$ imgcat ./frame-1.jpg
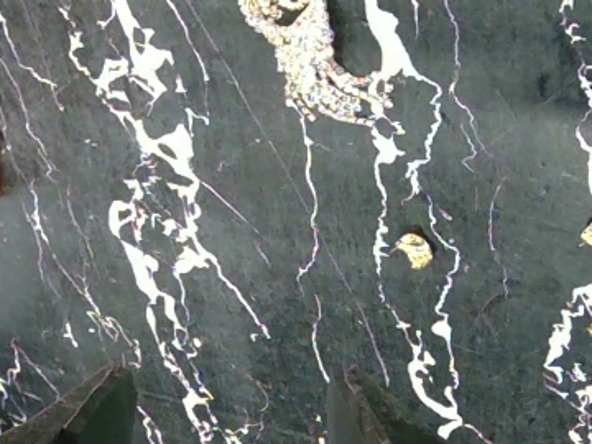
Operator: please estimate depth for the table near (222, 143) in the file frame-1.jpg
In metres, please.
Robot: 0.271
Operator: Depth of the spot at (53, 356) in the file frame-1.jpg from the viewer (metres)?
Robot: 0.400
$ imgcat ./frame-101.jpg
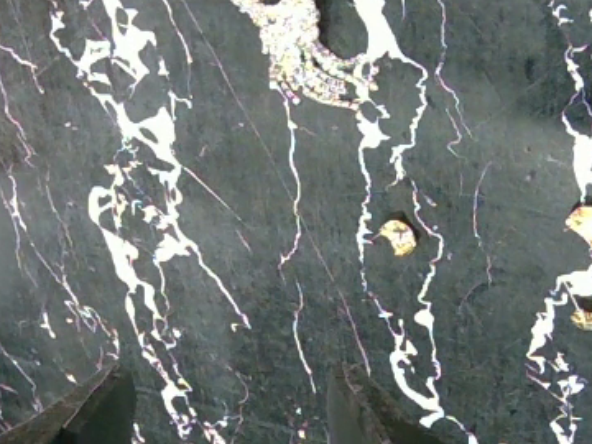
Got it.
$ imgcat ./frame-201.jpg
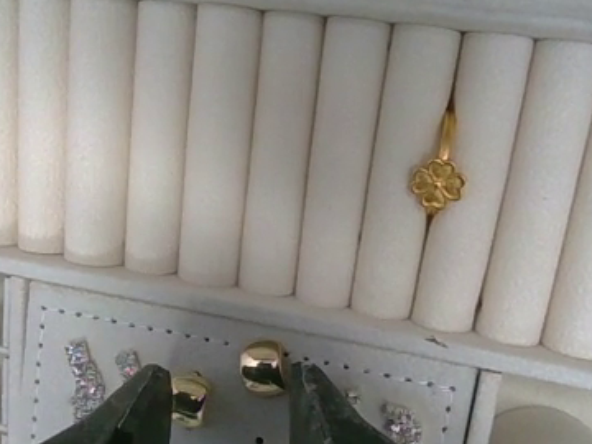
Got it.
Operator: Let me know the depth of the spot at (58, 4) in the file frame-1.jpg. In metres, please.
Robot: 0.282
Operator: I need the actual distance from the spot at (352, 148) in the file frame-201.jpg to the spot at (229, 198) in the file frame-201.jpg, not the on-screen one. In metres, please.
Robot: 0.029
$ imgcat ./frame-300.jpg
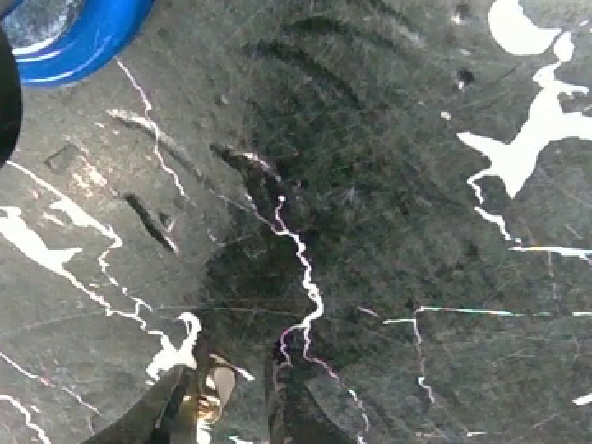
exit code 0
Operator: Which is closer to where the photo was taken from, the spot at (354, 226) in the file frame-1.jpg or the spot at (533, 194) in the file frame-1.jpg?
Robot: spot at (533, 194) in the file frame-1.jpg
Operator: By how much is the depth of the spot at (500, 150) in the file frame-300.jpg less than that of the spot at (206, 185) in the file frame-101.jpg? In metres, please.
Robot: 0.165
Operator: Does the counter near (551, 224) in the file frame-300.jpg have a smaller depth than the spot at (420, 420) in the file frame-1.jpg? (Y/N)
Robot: Y
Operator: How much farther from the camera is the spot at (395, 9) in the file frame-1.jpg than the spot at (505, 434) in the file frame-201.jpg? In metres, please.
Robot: 0.064
